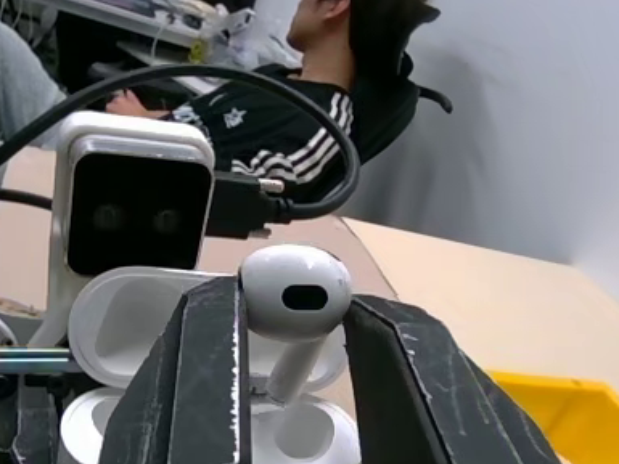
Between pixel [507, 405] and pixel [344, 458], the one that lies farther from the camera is pixel [344, 458].
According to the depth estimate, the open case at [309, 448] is 13.5 cm from the camera.
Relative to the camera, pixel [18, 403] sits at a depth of 14.6 cm.
